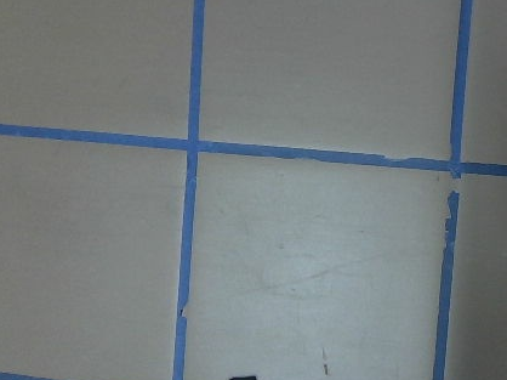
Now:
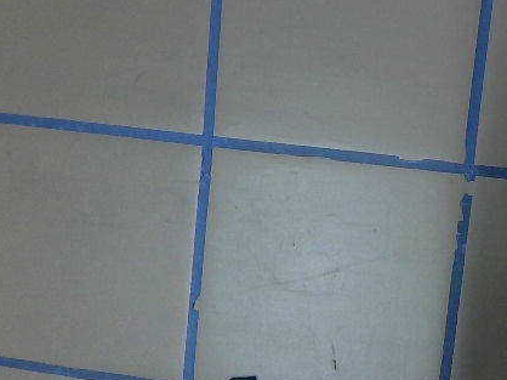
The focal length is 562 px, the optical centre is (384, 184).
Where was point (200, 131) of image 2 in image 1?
[185, 136]
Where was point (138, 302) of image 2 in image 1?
[125, 311]
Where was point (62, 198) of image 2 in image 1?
[47, 207]
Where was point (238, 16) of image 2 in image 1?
[221, 21]
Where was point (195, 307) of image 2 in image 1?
[183, 314]
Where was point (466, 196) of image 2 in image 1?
[453, 193]
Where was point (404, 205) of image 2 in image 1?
[391, 205]
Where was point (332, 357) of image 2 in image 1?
[323, 362]
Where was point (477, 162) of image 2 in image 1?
[462, 159]
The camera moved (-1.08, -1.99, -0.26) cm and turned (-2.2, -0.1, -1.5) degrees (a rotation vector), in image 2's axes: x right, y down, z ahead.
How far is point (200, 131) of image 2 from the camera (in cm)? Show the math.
Same point in image 1: (185, 136)
Lens distortion: small
Without the rotation = (185, 136) rotated by (2.2, 0.1, 1.5) degrees = (187, 109)
Parallax in y = 109 - 131 = -22 px
Pixels from centre = 109 - 184 = -75 px
Depth = (focal length * move down - pixels from centre * move ahead) / parallax = (562 * (-1.99) - (-75) * (-0.26)) / (-22) = (-1118.38 - 19.5) / (-22) = -1137.88 / (-22) = 51.7 cm
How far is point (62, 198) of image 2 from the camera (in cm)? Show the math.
Same point in image 1: (47, 207)
Lens distortion: small
Without the rotation = (47, 207) rotated by (2.2, 0.1, 1.5) degrees = (48, 177)
Parallax in y = 177 - 198 = -21 px
Pixels from centre = 177 - 184 = -7 px
Depth = (focal length * move down - pixels from centre * move ahead) / parallax = (562 * (-1.99) - (-7) * (-0.26)) / (-21) = (-1118.38 - 1.82) / (-21) = -1120.2 / (-21) = 53.3 cm
